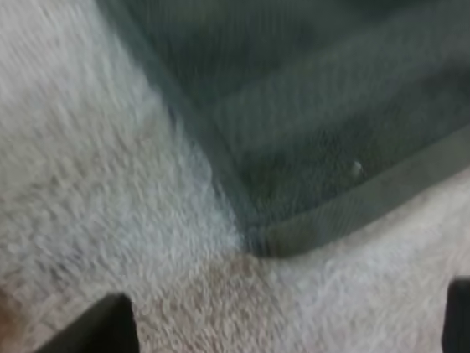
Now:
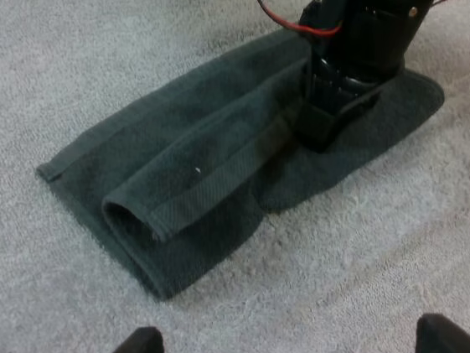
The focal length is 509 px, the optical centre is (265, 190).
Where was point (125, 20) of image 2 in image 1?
out of view
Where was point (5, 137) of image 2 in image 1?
out of view
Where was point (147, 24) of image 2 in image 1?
out of view
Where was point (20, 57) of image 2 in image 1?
out of view
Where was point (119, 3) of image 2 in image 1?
out of view
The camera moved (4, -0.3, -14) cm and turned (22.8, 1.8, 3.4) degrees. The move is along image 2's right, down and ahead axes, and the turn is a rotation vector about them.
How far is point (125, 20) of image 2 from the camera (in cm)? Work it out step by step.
Same point in image 1: out of view, so can't triangulate
Depth by eye: about 34.2 cm
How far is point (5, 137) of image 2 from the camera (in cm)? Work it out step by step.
Same point in image 1: out of view, so can't triangulate
Depth by eye: about 28.6 cm
